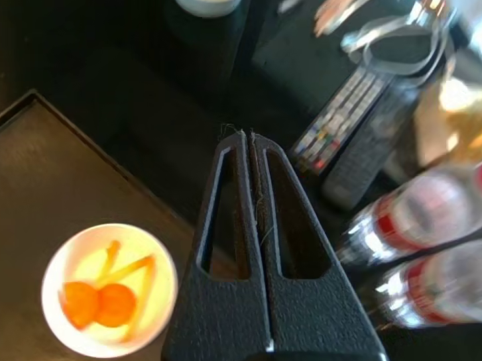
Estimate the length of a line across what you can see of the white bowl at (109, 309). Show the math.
Physical span ~ 12.6 cm
Edges: (109, 224), (109, 357)
Apparent span = 357 - 224 = 133 px
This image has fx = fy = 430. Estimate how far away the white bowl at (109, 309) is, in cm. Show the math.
Depth = focal length * physical span / apparent span = 430 * 12.6 / 133 = 40.7 cm
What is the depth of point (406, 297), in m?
0.417
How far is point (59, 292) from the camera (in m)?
0.421
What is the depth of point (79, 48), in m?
0.574
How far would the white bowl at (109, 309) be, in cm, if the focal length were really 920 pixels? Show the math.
Depth = focal length * physical span / apparent span = 920 * 12.6 / 133 = 87.2 cm
